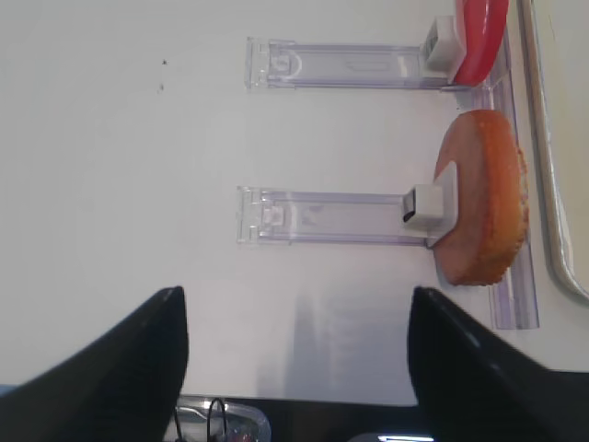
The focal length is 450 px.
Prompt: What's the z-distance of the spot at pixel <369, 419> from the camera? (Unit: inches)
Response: 10.5 in.

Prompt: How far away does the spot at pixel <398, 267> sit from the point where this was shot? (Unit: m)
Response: 0.291 m.

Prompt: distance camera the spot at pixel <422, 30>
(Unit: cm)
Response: 33.9 cm.

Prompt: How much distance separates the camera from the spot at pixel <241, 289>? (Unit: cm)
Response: 28.8 cm.

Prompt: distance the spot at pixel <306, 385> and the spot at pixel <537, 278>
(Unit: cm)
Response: 16.0 cm.

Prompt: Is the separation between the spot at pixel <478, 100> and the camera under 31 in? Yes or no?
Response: Yes.

